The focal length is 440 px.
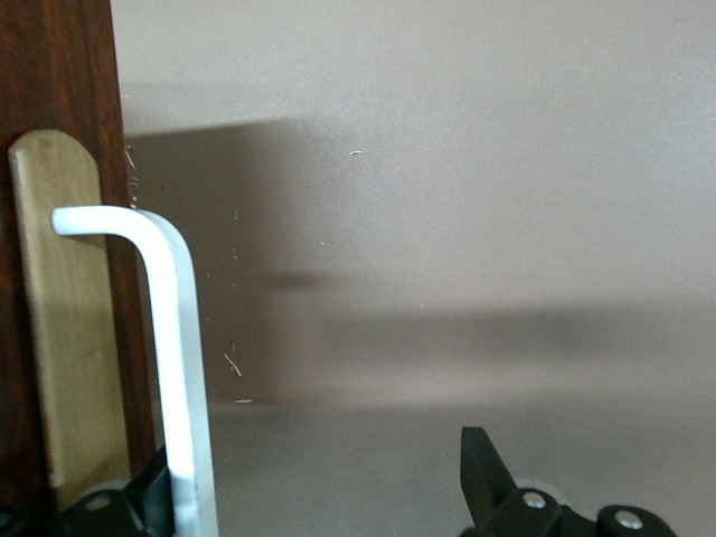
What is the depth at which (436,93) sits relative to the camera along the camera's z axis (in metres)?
0.24

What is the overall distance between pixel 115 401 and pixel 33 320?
0.113 feet

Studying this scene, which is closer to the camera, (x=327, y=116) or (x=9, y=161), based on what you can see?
(x=9, y=161)

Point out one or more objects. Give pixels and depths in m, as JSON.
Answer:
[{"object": "white handle", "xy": [169, 337], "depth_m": 0.110}]

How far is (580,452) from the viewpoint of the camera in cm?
25.2

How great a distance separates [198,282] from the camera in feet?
0.88

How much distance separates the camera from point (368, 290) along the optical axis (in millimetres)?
257

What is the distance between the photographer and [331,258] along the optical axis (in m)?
0.26

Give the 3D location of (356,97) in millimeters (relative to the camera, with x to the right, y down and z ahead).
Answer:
(-3, -100, 245)

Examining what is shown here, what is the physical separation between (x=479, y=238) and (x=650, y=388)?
5.08 inches

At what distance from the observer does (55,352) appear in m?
0.12

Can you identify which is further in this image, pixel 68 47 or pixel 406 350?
pixel 406 350

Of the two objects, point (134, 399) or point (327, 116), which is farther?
point (327, 116)

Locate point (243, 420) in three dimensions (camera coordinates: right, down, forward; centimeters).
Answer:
(-7.5, 9.4, 27.6)

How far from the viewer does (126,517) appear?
0.327 feet

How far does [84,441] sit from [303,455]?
0.17m

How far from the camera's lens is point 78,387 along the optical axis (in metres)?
0.12

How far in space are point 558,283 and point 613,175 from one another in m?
0.07
